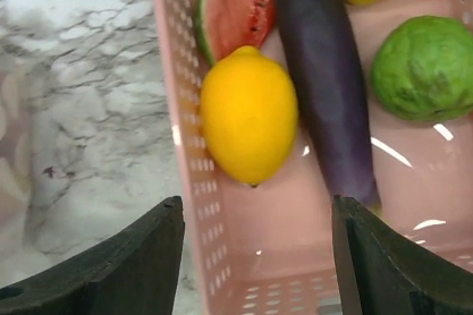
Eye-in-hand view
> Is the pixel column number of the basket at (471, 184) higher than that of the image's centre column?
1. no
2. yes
2.
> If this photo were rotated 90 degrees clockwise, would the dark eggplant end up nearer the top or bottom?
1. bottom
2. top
1.
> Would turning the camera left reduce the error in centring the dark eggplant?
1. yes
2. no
2.
